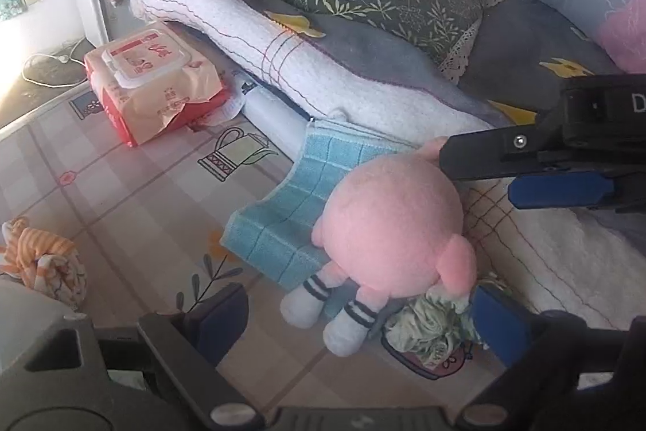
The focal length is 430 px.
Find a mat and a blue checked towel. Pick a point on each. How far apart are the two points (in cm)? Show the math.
Mat: pixel (127, 201), depth ~ 32.7 cm
Blue checked towel: pixel (294, 209), depth ~ 31.7 cm
Difference in the image plane ~ 15.0 cm
Depth difference = 32.7 - 31.7 = 1.0 cm
Total distance = sqrt(difference in the image plane**2 + depth difference**2) = sqrt(15.0**2 + 1.0**2) = 15.0 cm
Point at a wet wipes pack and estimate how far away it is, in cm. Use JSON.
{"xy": [156, 80], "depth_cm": 35.2}
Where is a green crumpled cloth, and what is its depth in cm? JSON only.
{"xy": [428, 324], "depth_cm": 23.4}
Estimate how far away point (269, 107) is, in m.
0.38
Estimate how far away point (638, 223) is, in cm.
27.8
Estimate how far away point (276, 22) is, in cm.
35.8
